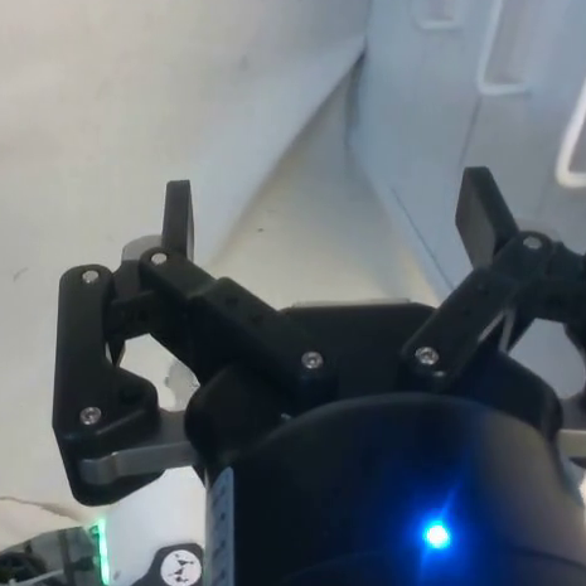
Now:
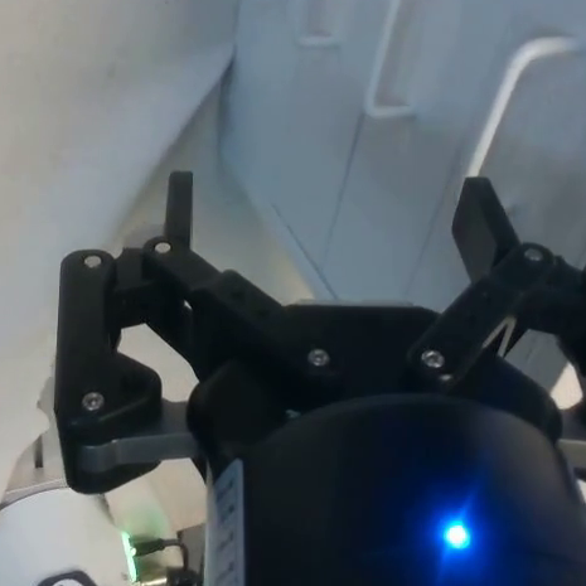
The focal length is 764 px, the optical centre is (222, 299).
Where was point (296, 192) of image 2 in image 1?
[415, 178]
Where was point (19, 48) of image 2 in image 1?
[161, 41]
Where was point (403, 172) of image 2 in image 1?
[515, 150]
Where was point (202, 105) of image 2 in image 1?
[331, 96]
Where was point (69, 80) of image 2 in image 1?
[206, 71]
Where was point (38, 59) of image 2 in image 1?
[178, 52]
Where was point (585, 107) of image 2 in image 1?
out of view
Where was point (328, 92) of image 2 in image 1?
[448, 76]
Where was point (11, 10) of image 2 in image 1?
[156, 6]
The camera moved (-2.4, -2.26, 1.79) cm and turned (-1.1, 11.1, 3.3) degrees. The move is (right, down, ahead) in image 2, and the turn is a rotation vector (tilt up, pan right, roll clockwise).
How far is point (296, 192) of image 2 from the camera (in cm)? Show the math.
In image 1: (415, 178)
Lens distortion: small
Corrected for the turn = (415, 178) rotated by (1.1, -11.1, -3.3) degrees = (256, 160)
Shift in x = 256 - 296 = -40 px
Pixels from centre = 256 - 222 = 34 px
Depth = (focal length * move right - pixels from centre * move ahead) / shift = (764 * (-2.4) - 34 * 1.79) / (-40) = (-1833.6 - 60.86) / (-40) = -1894.46 / (-40) = 47.4 cm
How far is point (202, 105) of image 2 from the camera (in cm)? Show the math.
In image 1: (331, 96)
Lens distortion: small
Corrected for the turn = (331, 96) rotated by (1.1, -11.1, -3.3) degrees = (170, 80)
Shift in x = 170 - 202 = -32 px
Pixels from centre = 170 - 222 = -52 px
Depth = (focal length * move right - pixels from centre * move ahead) / shift = (764 * (-2.4) - (-52) * 1.79) / (-32) = (-1833.6 - (-93.08)) / (-32) = -1740.52 / (-32) = 54.4 cm
